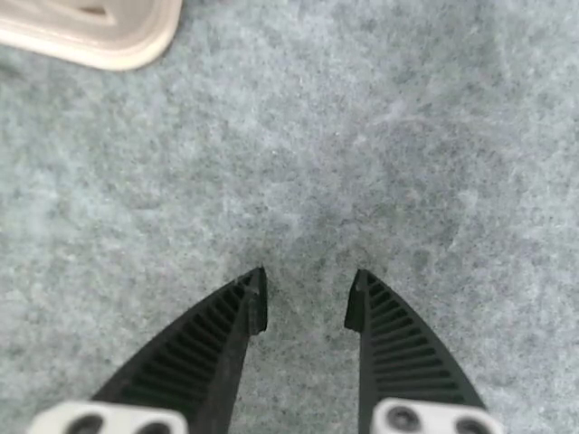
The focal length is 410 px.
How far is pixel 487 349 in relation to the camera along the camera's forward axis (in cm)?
14.5

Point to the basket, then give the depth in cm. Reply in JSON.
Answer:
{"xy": [99, 31], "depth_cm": 11.8}

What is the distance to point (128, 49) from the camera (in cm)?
12.0

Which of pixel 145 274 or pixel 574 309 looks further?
pixel 574 309

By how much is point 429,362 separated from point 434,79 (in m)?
0.092

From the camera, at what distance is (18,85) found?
0.377 ft

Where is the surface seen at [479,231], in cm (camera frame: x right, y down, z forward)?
(6.8, 0.7, 14.2)

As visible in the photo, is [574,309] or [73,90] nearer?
[73,90]

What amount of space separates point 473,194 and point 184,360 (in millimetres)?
108

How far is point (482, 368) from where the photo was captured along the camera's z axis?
14.5 centimetres

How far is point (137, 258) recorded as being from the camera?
0.123 m

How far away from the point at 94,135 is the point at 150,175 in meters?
0.019

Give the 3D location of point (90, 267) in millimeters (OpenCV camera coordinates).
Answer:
(-57, 16, 121)

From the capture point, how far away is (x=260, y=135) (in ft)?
0.419

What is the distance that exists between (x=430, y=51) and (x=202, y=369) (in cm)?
11.8

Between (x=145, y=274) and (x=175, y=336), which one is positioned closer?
(x=175, y=336)

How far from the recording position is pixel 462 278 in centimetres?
14.2

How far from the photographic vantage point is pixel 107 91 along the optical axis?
120mm
